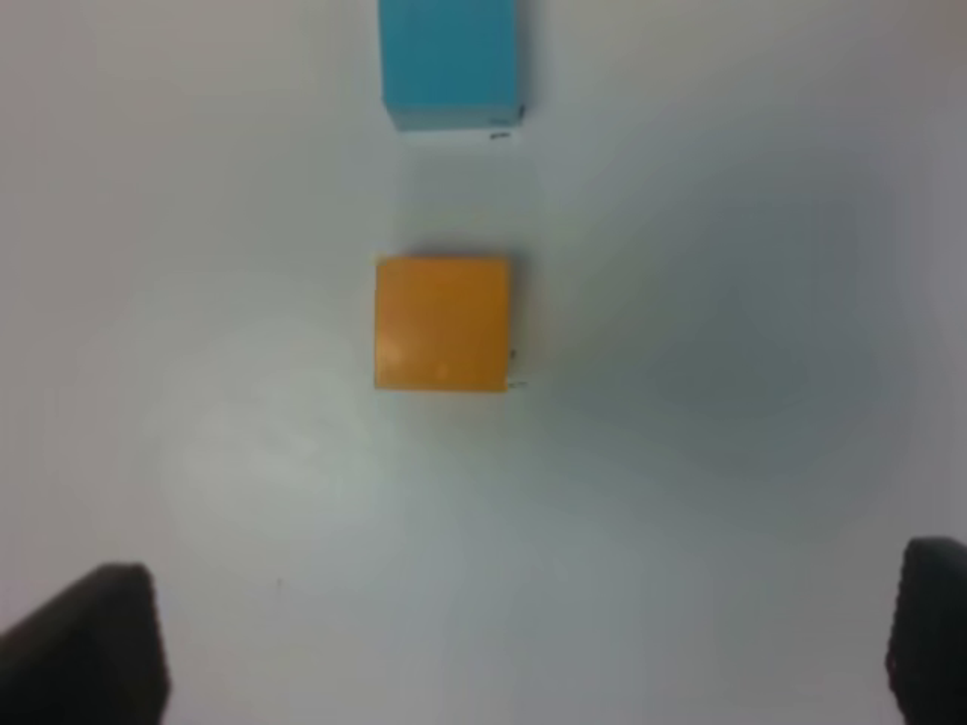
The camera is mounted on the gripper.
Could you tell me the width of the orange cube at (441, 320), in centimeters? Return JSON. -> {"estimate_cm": 4.2}
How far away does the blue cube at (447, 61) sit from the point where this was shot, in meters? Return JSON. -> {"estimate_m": 0.280}
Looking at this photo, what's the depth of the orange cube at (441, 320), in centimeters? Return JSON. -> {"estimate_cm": 28.3}
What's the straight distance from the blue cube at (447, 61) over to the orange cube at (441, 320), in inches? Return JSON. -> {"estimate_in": 3.1}
